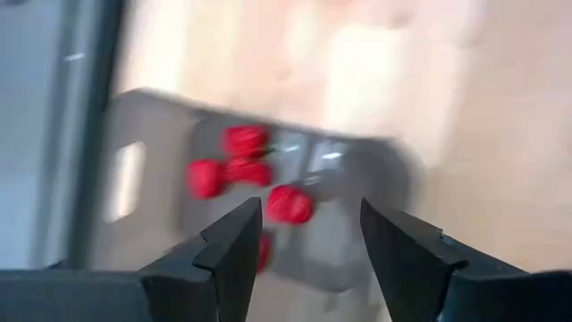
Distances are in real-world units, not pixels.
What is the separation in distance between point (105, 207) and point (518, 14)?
38.5 centimetres

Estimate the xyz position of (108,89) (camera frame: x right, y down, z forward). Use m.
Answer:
(-0.170, -0.071, 0.272)

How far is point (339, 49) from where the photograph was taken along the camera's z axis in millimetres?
229

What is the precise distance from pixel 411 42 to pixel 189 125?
7.71 inches

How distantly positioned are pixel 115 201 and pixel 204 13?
19.8 cm

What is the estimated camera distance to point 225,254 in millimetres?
64

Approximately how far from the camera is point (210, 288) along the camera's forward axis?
5.5 centimetres

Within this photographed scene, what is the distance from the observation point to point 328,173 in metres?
0.24

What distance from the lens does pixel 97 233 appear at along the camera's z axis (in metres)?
0.29

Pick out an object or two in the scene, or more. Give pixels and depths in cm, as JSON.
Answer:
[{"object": "basket", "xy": [153, 153], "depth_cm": 27.2}]

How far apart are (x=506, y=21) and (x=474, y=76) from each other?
0.04 meters

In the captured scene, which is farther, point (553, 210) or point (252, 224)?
point (553, 210)

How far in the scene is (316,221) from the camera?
0.24m

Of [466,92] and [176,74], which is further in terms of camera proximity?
[176,74]

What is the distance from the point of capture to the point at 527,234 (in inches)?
8.09

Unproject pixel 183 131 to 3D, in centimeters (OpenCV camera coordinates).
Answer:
(-9.6, -3.0, 26.4)

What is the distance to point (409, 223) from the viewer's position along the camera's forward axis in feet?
0.27
